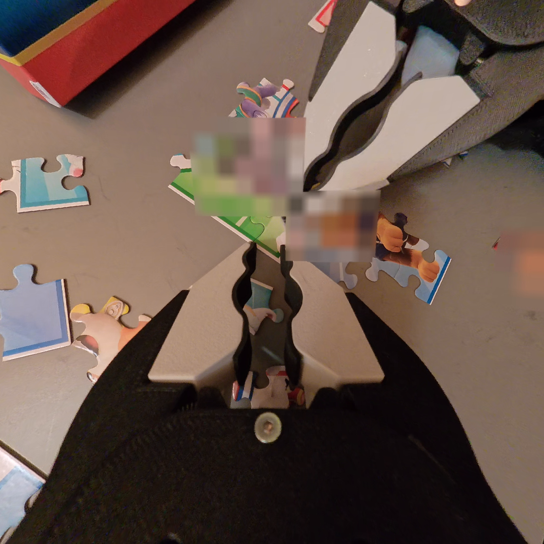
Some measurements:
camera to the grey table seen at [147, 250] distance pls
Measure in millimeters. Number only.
142
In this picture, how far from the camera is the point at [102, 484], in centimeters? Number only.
4.2
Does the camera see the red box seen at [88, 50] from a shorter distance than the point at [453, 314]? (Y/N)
Y
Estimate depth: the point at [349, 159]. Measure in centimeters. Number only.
11.6
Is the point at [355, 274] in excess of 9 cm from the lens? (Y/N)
Y
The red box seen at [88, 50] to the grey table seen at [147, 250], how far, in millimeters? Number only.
117
